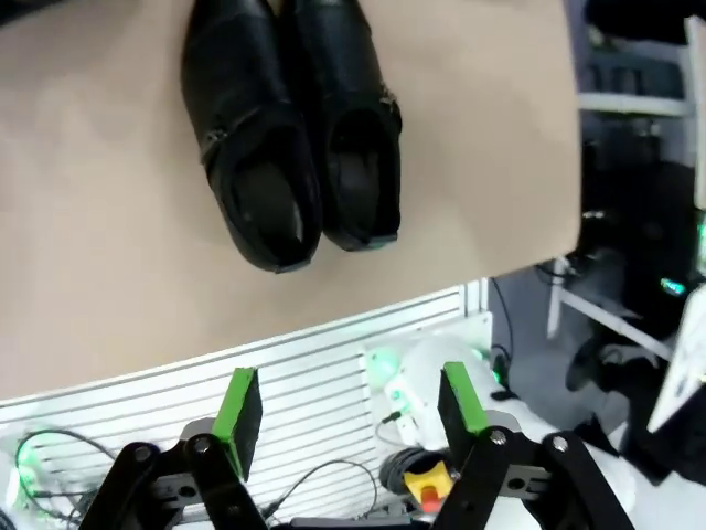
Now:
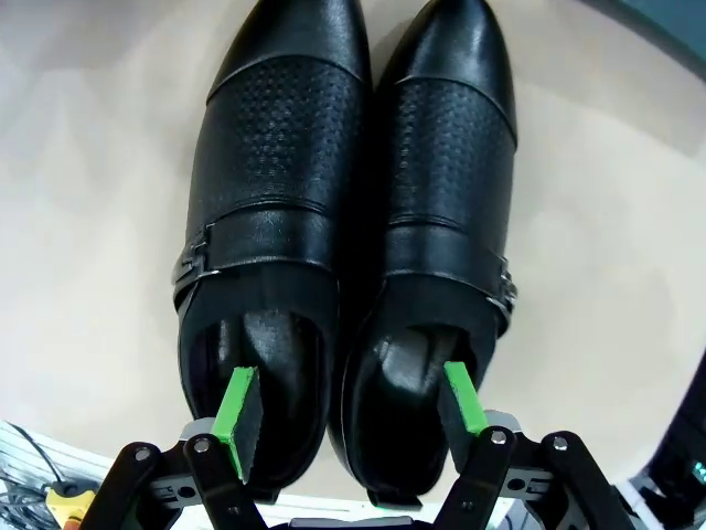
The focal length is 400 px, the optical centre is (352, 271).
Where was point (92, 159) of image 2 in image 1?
[104, 128]
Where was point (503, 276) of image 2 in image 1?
[385, 90]
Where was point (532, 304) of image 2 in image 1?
[422, 125]
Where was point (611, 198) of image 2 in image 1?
[450, 45]
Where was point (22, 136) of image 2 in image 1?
[40, 134]
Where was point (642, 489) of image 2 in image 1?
[623, 318]
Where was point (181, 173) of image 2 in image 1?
[172, 114]
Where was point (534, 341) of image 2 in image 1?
[435, 150]
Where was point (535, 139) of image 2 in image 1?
[384, 24]
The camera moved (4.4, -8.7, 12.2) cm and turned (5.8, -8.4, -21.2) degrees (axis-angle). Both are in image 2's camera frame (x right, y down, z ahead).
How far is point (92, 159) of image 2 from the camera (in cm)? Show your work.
Same point in image 1: (104, 128)
Lens distortion: too large to triangulate
Depth: about 20.7 cm
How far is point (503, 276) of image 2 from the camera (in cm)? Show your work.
Same point in image 1: (385, 90)
Lens distortion: too large to triangulate
Depth: about 16.8 cm
